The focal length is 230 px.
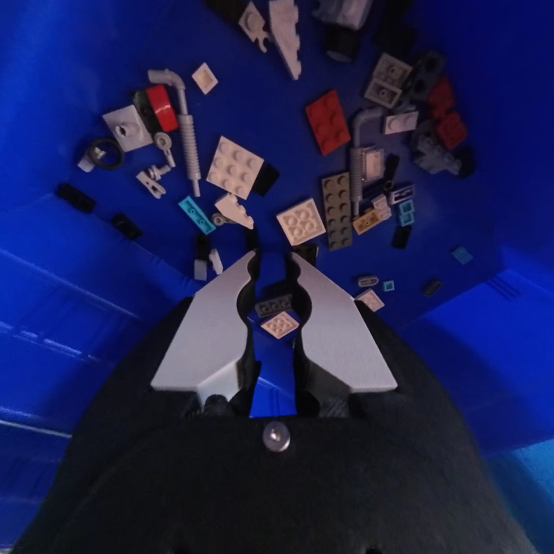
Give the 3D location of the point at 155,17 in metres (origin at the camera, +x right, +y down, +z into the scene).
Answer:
(-0.048, -0.102, 0.091)

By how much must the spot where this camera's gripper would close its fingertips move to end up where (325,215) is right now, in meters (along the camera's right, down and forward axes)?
(0.032, -0.023, -0.008)

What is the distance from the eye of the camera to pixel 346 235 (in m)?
0.153

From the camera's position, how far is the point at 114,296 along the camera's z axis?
12.1 cm

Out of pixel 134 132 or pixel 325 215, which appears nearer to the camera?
pixel 134 132

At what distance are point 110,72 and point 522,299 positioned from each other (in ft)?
0.929

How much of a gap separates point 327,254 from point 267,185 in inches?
2.59

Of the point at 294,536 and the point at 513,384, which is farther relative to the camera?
the point at 513,384

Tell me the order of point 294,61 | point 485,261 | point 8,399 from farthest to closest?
point 485,261 → point 294,61 → point 8,399

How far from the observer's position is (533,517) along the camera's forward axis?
0.422 ft

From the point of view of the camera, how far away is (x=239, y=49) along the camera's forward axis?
101 millimetres

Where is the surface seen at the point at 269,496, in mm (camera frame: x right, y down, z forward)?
(-1, 40, 42)

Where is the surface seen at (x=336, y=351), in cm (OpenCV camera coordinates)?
(1.9, 2.4, 7.5)

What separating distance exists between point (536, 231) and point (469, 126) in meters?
0.074

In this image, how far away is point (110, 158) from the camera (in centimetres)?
12.1

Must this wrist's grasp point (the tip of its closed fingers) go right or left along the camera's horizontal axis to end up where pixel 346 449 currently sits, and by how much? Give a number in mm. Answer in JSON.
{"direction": "right", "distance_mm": 16}

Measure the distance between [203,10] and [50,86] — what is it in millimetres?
66

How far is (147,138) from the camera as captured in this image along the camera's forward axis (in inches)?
4.51

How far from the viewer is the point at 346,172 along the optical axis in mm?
132

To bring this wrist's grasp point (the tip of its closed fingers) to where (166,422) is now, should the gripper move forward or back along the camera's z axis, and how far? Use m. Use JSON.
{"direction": "back", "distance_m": 0.097}

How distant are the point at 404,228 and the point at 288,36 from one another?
12.1 cm

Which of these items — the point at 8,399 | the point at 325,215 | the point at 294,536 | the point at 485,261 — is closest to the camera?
the point at 294,536

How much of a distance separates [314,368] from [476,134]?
147mm

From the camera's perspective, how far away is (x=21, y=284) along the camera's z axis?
3.76 inches

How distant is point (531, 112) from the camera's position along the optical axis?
9.2 centimetres

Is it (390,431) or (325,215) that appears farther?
(325,215)

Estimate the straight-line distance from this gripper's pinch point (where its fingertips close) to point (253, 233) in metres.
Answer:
0.019
